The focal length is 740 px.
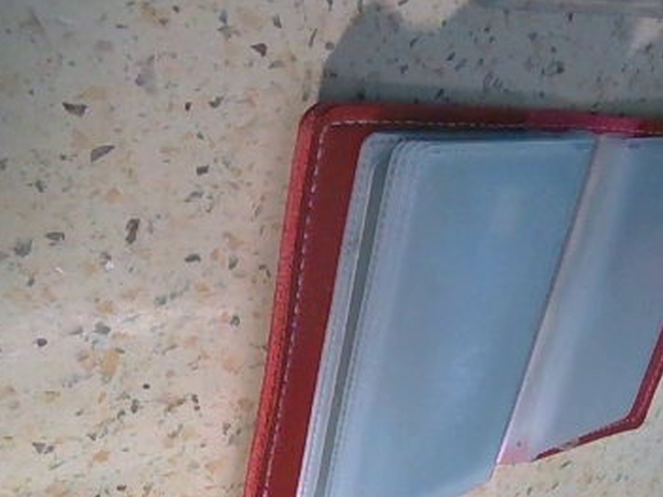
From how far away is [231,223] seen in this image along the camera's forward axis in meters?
0.13

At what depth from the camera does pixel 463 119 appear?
0.489 ft

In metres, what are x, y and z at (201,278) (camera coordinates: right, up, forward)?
(-0.023, -0.005, 0.131)

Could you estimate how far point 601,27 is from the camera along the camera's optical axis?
168mm

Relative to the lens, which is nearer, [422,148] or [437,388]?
[422,148]

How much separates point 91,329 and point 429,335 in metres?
0.07

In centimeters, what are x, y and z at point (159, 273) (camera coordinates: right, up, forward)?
(-2.9, -0.4, 12.6)

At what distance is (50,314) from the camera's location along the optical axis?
11.7cm

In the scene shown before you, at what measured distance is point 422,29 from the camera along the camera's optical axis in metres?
0.14

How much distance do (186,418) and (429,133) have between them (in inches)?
2.83

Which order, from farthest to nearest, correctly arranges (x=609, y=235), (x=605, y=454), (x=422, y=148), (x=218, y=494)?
(x=605, y=454), (x=609, y=235), (x=218, y=494), (x=422, y=148)

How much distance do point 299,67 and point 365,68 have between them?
0.01 m

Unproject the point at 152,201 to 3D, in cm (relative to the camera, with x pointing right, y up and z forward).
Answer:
(-2.9, 0.7, 12.0)

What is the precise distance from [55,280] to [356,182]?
0.174ft

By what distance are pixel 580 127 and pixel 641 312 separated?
0.234 feet

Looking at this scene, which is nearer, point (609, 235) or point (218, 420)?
point (218, 420)

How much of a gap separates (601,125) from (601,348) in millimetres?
67

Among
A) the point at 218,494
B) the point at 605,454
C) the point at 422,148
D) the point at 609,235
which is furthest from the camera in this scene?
the point at 605,454

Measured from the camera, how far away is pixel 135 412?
13.4 centimetres

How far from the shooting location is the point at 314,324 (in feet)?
0.46

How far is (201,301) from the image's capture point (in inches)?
5.23

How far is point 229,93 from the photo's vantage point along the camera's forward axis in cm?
12.0

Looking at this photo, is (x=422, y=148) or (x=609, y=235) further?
(x=609, y=235)
